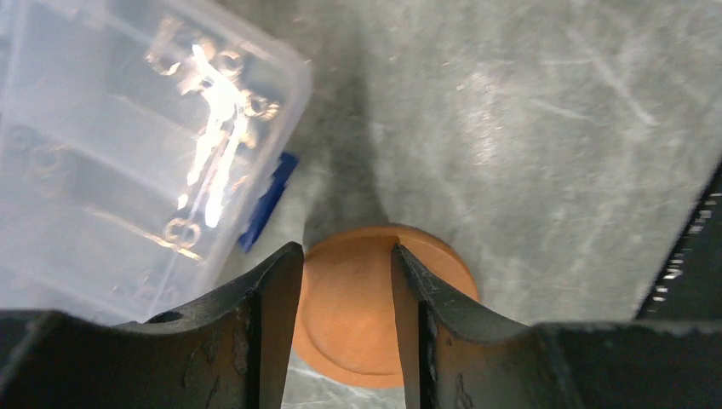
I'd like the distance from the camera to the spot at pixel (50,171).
approx. 14.3 cm

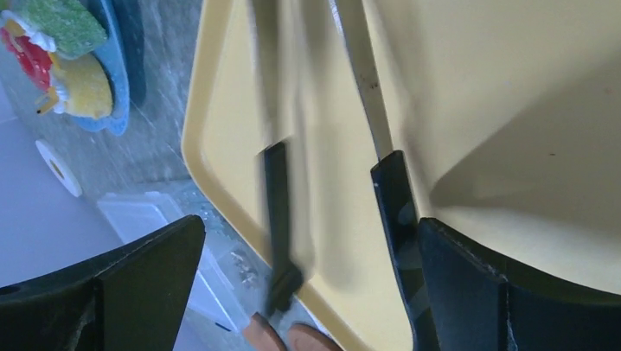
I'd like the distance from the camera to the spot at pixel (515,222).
approx. 13.5 cm

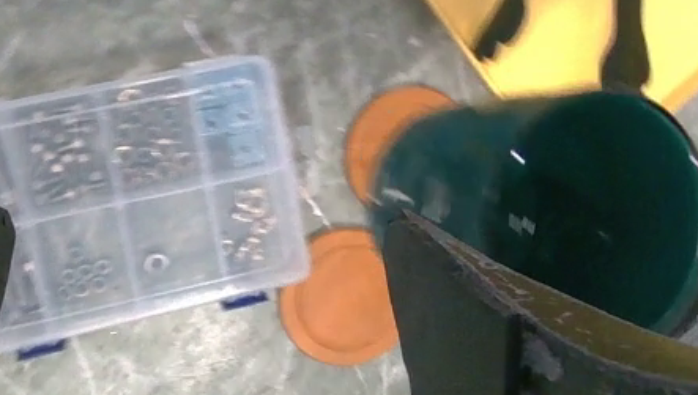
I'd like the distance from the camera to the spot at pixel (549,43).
approx. 48.4 cm

